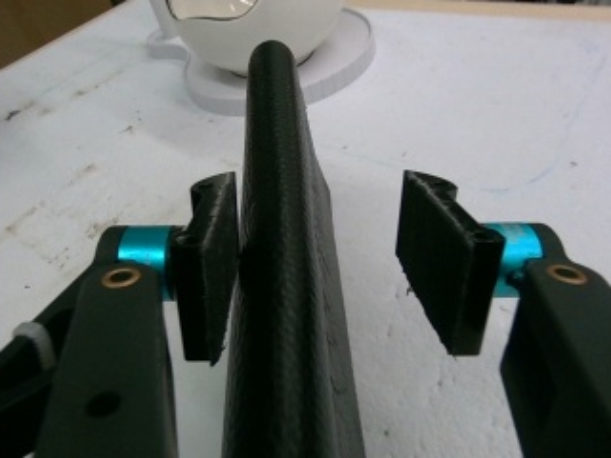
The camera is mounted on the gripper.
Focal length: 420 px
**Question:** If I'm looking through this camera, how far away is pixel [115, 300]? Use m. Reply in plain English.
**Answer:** From the viewpoint of this photo, pixel [115, 300] is 0.07 metres away.

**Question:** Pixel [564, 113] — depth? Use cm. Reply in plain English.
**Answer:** Pixel [564, 113] sits 25 centimetres from the camera.

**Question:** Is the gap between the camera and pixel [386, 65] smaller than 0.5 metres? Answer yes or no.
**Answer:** yes

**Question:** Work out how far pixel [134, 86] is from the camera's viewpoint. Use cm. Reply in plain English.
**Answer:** From where the picture was taken, pixel [134, 86] is about 39 centimetres away.

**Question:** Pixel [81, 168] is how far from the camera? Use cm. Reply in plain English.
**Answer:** The estimated depth of pixel [81, 168] from the camera is 31 centimetres.

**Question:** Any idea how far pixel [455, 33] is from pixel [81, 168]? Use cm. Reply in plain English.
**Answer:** In the real scene, pixel [455, 33] and pixel [81, 168] are separated by 32 centimetres, point to point.

